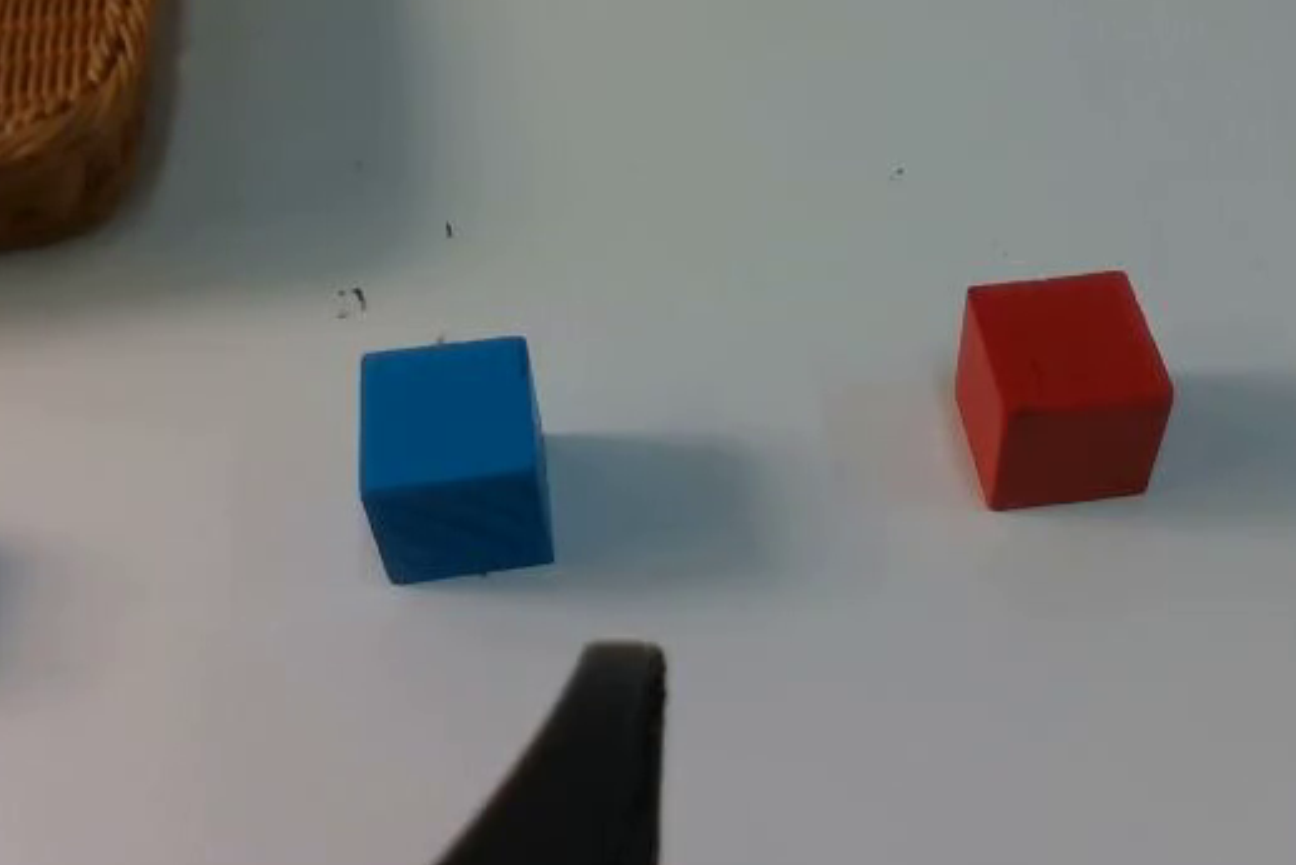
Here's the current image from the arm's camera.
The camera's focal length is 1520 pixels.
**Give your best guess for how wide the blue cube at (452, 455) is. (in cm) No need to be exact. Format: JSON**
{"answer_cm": 5}

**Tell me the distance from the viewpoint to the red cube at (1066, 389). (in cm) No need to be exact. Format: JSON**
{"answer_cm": 43}

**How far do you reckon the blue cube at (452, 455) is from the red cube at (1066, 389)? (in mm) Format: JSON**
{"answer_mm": 172}

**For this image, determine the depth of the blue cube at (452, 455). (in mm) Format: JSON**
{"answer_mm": 423}

